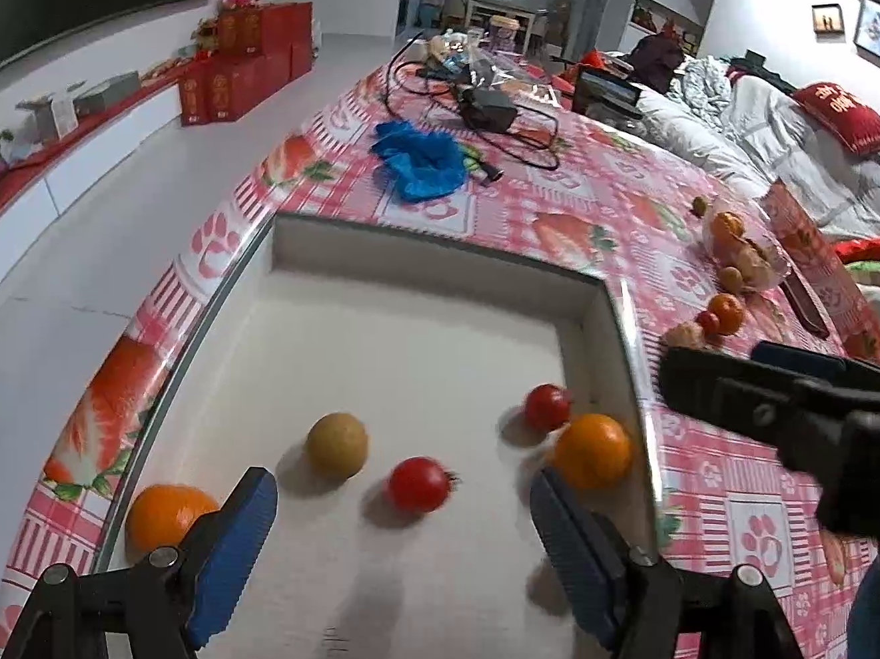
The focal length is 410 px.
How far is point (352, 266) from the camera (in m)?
0.241
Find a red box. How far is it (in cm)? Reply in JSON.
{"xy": [244, 62], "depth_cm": 155.1}
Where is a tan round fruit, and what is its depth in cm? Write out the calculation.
Pixel: (338, 446)
Edges: (325, 478), (349, 413)
Apparent size = sqrt((349 - 325)^2 + (478 - 413)^2) = 69 px
Real size ≈ 2.8 cm
Depth = focal length * real size / apparent size = 410 * 2.8 / 69 = 16.6 cm
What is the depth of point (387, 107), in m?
0.445
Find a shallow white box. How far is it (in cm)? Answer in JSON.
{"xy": [280, 245], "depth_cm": 23.5}
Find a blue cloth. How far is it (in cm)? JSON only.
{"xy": [420, 159], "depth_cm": 33.7}
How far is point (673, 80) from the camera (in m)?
1.712
